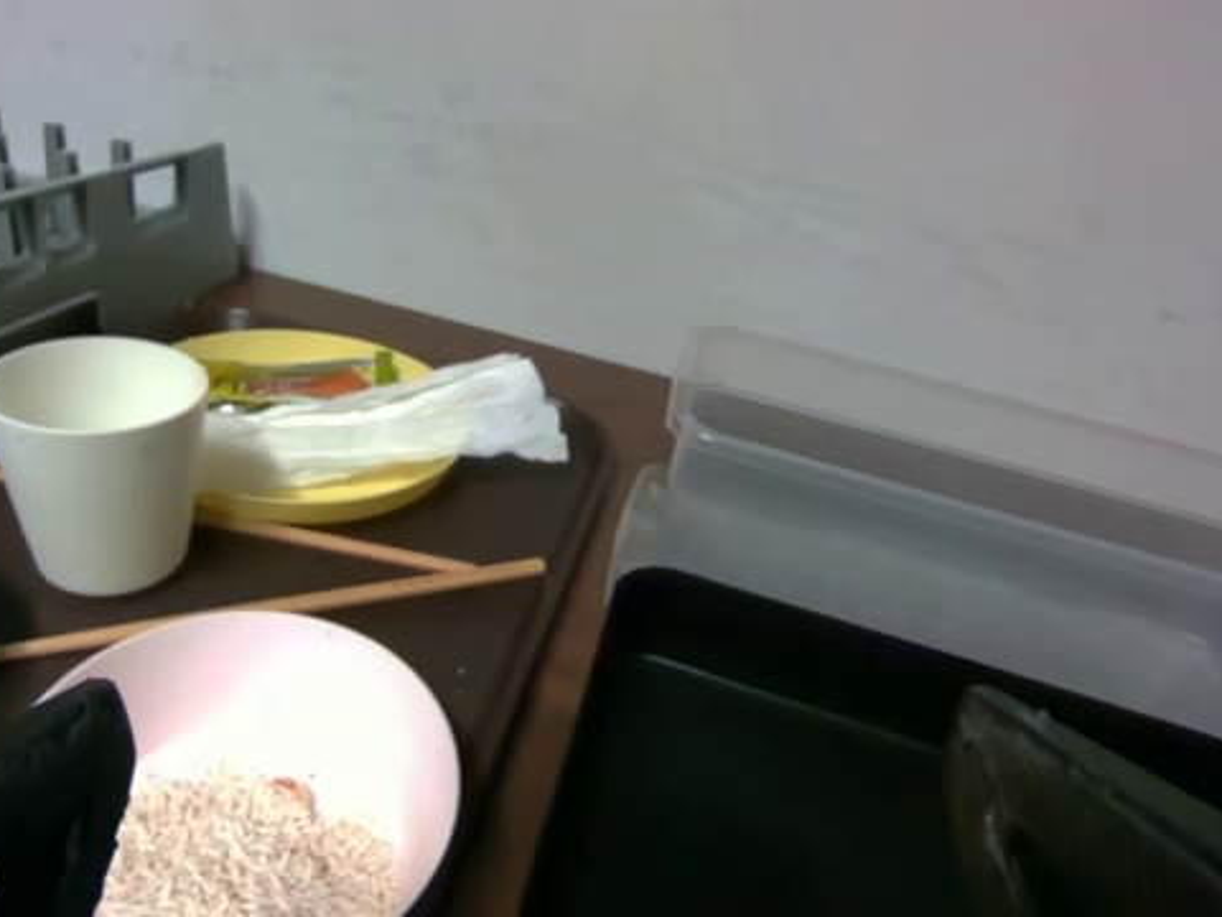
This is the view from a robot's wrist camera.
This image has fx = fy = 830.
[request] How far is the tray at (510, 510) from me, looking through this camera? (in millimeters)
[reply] Around 428 millimeters.
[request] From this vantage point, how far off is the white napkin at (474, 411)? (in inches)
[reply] Around 17.7 inches.
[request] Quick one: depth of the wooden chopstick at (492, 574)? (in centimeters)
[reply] Around 37.5 centimeters.
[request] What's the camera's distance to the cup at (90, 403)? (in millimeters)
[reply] Around 328 millimeters.
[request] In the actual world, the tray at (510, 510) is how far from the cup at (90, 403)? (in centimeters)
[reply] Around 20.0 centimeters.
